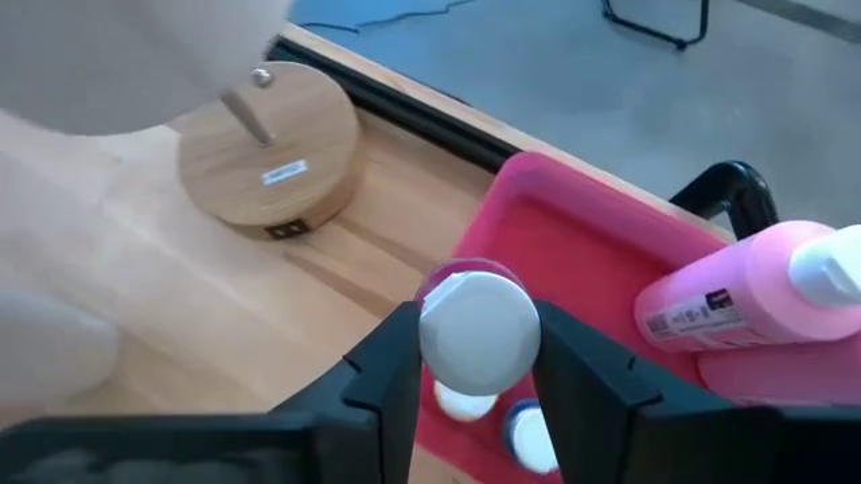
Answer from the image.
Does shifting the white-capped pink bottle at <770, 293> leftward increase its distance from the gripper? Return a boolean.
Answer: False
From the camera's view, does the gripper sit left or right of the white cap at <826, 257>?
Answer: left
